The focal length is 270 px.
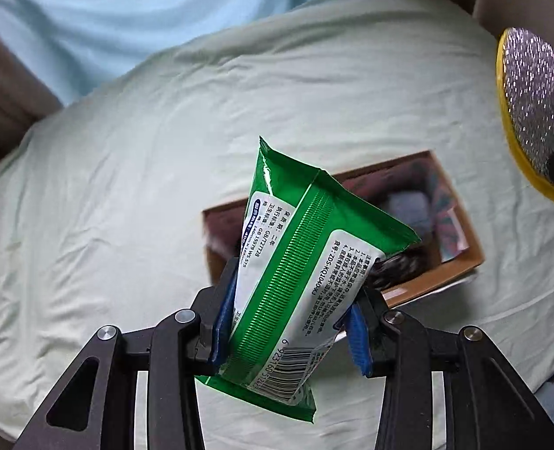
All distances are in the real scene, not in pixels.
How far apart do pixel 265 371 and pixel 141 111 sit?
662mm

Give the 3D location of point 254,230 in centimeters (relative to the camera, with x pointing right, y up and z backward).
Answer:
(-0.8, -0.2, -9.3)

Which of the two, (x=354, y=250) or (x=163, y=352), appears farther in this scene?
(x=354, y=250)

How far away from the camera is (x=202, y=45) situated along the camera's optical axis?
22.31 inches

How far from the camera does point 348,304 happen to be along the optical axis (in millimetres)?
90

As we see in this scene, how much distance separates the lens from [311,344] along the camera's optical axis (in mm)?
90

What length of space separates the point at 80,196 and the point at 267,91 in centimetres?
49.4

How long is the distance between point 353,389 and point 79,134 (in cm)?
86.7

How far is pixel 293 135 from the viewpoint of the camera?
46.9 centimetres

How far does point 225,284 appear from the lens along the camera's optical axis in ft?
0.314

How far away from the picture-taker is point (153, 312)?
40.2 centimetres

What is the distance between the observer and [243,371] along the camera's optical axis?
92 mm

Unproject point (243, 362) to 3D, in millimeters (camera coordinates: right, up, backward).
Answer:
(-12, -51, -90)

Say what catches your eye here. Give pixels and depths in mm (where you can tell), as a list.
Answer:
- brown cardboard box (458, 263)
- pale green bed sheet (115, 192): 496 mm

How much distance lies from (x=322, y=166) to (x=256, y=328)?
382 millimetres

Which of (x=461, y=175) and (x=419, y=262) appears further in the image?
(x=461, y=175)

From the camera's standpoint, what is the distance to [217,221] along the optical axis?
0.350m

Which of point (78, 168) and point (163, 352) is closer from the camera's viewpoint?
point (163, 352)
